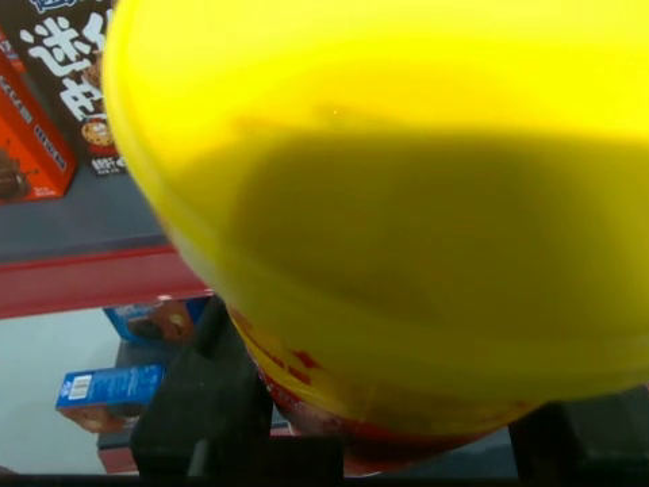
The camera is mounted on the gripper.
Pick the farther one: the point at x=8, y=310 or the point at x=76, y=407.
Options: the point at x=76, y=407 | the point at x=8, y=310
Answer: the point at x=76, y=407
Could you work out the distance between the point at x=6, y=153 and the point at x=96, y=171?
Options: 11 centimetres | 5 centimetres
Answer: 5 centimetres
How far would I have to move to get from the point at x=69, y=244 to the point at x=76, y=407 in a straight line?
Options: 71 centimetres | 37 centimetres | 133 centimetres | 20 centimetres
Answer: 37 centimetres
The point at x=6, y=153 and the point at x=43, y=459: which is further from the camera?
Options: the point at x=6, y=153 | the point at x=43, y=459
Answer: the point at x=43, y=459
Depth reading at the point at x=69, y=244?
Options: 30 centimetres | 88 centimetres | 62 centimetres | 43 centimetres
Answer: 30 centimetres
